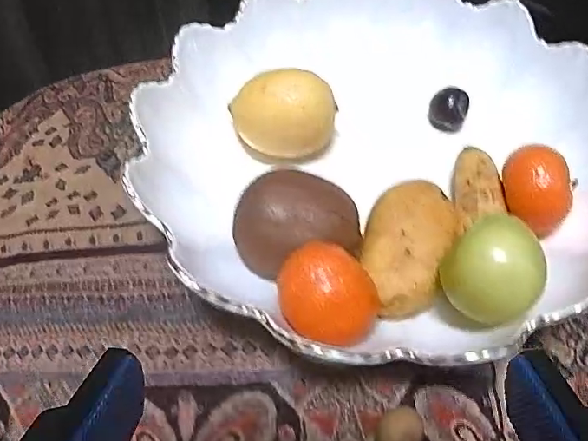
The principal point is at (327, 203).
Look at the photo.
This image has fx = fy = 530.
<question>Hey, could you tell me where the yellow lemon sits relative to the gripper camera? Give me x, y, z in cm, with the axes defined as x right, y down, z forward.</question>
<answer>(-2.2, -5.7, 29.8)</answer>
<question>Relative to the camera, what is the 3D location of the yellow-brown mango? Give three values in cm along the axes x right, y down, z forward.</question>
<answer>(4.0, 1.8, 25.0)</answer>
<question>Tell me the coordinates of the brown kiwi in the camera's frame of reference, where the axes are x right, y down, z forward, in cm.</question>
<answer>(-1.4, 0.3, 24.8)</answer>
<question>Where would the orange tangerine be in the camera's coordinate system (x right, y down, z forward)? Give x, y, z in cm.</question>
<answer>(0.2, 3.3, 21.3)</answer>
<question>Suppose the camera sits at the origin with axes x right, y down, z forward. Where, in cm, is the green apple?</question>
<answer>(7.0, 2.3, 21.3)</answer>
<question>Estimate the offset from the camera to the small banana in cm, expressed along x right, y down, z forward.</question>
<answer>(8.5, -1.5, 28.3)</answer>
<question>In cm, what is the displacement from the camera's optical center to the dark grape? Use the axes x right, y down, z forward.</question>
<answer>(8.0, -6.7, 33.2)</answer>
